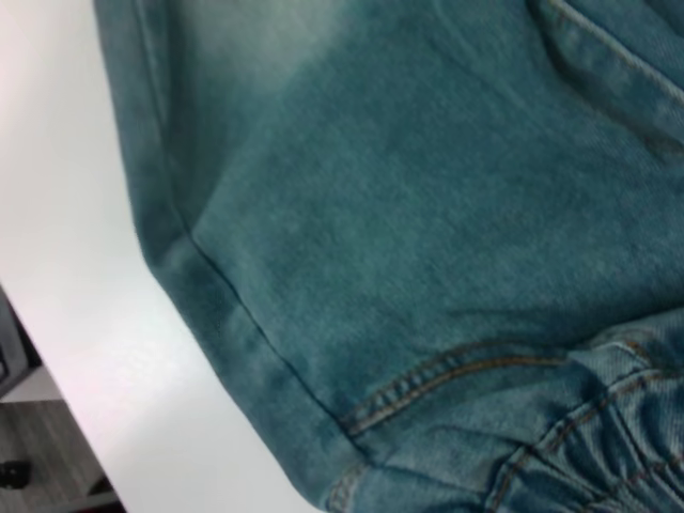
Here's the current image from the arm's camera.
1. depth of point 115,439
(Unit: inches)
12.1 inches
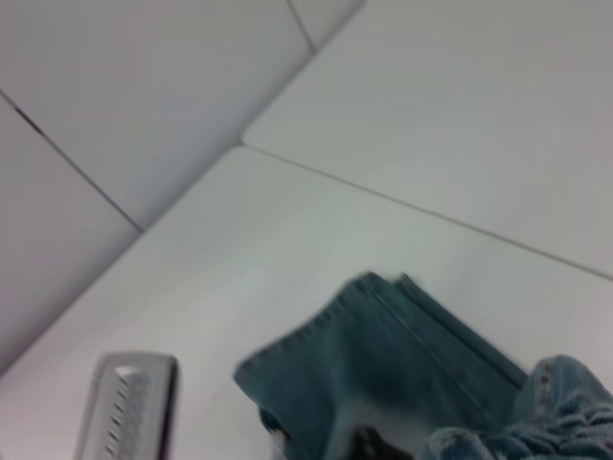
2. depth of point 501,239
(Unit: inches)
21.2 inches
